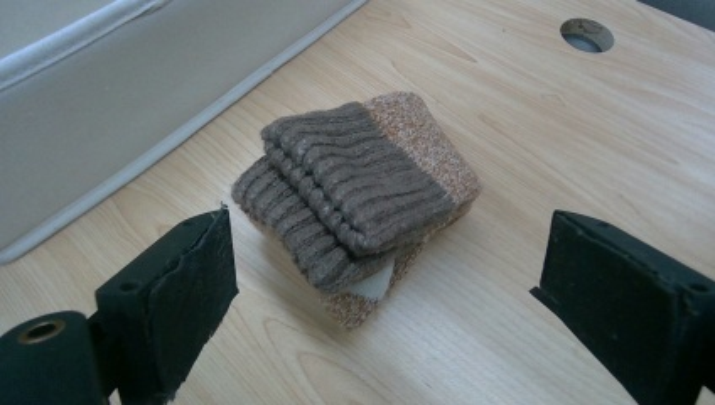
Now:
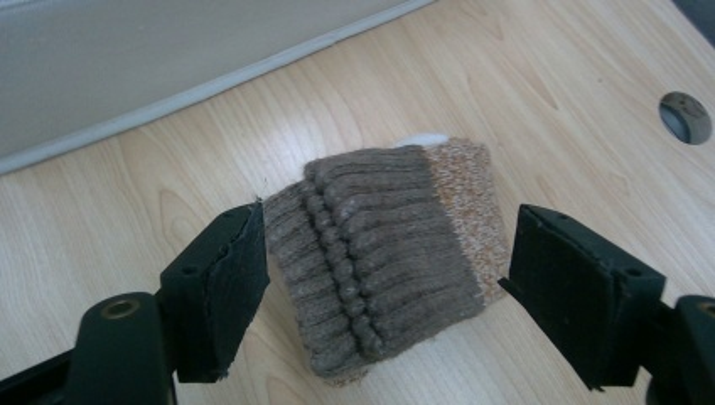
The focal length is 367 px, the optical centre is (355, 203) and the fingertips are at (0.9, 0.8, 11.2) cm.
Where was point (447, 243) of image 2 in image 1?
[405, 165]
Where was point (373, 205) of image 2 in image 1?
[324, 142]
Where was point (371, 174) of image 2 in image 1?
[318, 125]
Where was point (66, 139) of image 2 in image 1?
[67, 210]
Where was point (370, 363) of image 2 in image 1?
[366, 269]
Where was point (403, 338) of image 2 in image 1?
[382, 228]
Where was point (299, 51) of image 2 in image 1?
[245, 86]
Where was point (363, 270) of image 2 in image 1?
[330, 187]
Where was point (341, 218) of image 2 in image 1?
[299, 155]
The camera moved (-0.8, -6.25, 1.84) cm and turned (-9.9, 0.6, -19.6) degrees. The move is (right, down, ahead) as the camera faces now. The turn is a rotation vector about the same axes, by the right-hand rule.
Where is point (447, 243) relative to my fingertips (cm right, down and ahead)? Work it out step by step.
Match in image 1: (405, 165)
Lens distortion: small
Corrected for the turn = (405, 165) rotated by (9.9, -0.6, 19.6) degrees = (424, 120)
Parallax in y = 120 − 243 = -123 px
Pixels from centre = 120 − 203 = -83 px
Depth = (focal length × move down − pixels from centre × move ahead) / parallax = (367 × (-6.25) − (-83) × 1.84) / (-123) = (-2293.75 − (-152.72)) / (-123) = -2141.03 / (-123) = 17.4 cm
Right of the camera = (x − centre x) × depth / focal length = (447 − 355) × 17.4 / 367 = 4.4 cm
Down from the camera = (y − centre y) × depth / focal length = (243 − 203) × 17.4 / 367 = 1.9 cm
From the fingertips = (right, down, depth) − fingertips = (4.4, 1.9, 17.4) − (0.9, 0.8, 11.2) = (3.5, 1.1, 6.2) cm
Between the fingers? no
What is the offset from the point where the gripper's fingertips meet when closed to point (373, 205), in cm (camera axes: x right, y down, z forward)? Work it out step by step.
Match in image 1: (324, 142)
Lens distortion: small
Corrected for the turn = (324, 142) rotated by (9.9, -0.6, 19.6) degrees = (353, 67)
Parallax in y = 67 − 205 = -138 px
Pixels from centre = 67 − 203 = -136 px
Depth = (focal length × move down − pixels from centre × move ahead) / parallax = (367 × (-6.25) − (-136) × 1.84) / (-138) = (-2293.75 − (-250.24)) / (-138) = -2043.51 / (-138) = 14.8 cm
Right of the camera = (x − centre x) × depth / focal length = (373 − 355) × 14.8 / 367 = 0.7 cm
Down from the camera = (y − centre y) × depth / focal length = (205 − 203) × 14.8 / 367 = 0.1 cm
From the fingertips = (right, down, depth) − fingertips = (0.7, 0.1, 14.8) − (0.9, 0.8, 11.2) = (-0.2, -0.7, 3.6) cm
Between the fingers? no
